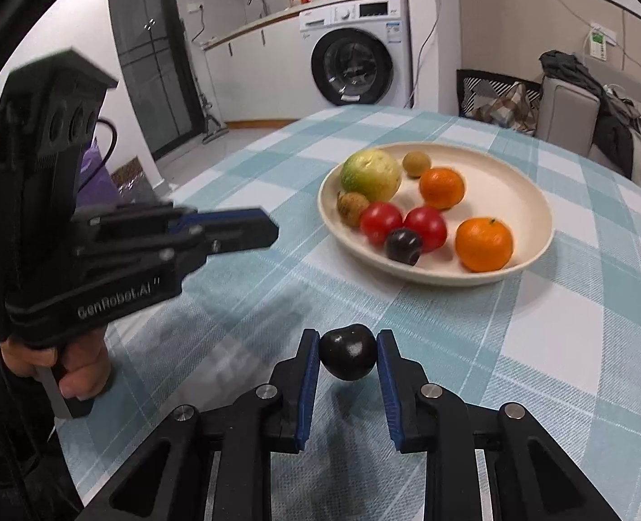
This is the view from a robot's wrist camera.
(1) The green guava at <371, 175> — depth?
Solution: Its depth is about 20.2 cm.
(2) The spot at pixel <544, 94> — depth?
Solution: Its depth is about 75.2 cm.
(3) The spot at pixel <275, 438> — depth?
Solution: Its depth is about 6.3 cm.
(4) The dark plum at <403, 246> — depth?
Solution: Its depth is about 16.4 cm.
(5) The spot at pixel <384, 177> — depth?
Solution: Its depth is about 20.3 cm.
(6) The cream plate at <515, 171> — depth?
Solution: Its depth is about 20.7 cm.
